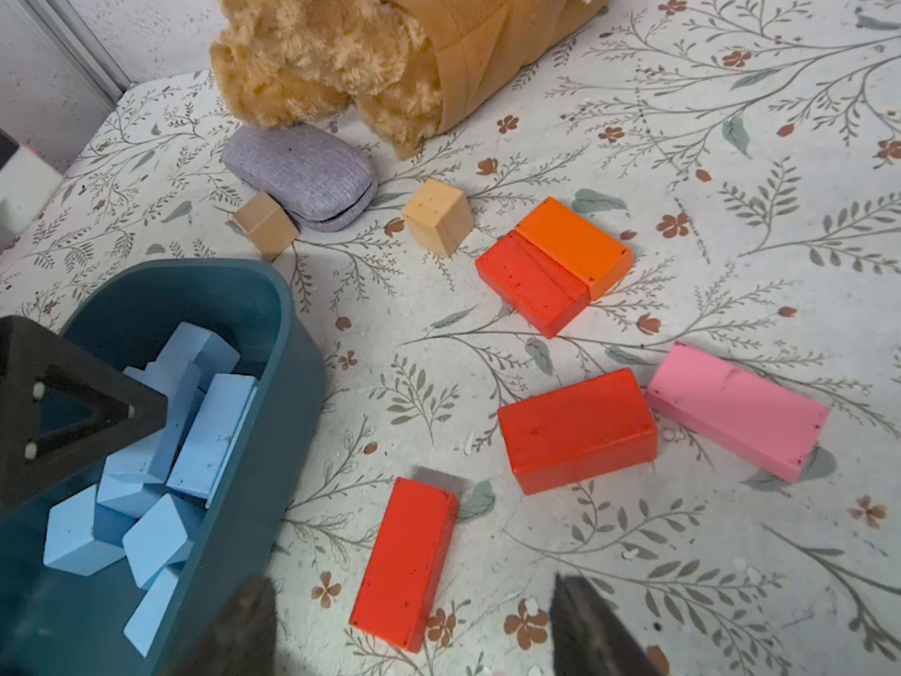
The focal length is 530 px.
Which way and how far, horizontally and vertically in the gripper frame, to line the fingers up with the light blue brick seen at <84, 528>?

Left by 7 inches and down by 5 inches

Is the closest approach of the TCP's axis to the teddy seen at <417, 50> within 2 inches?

Nope

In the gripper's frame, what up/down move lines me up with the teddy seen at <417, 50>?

Up by 3 inches

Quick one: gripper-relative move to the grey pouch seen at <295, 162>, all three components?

Left by 3 inches, up by 0 inches and forward by 12 inches

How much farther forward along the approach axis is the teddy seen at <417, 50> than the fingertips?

12 inches

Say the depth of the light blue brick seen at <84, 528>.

11 inches

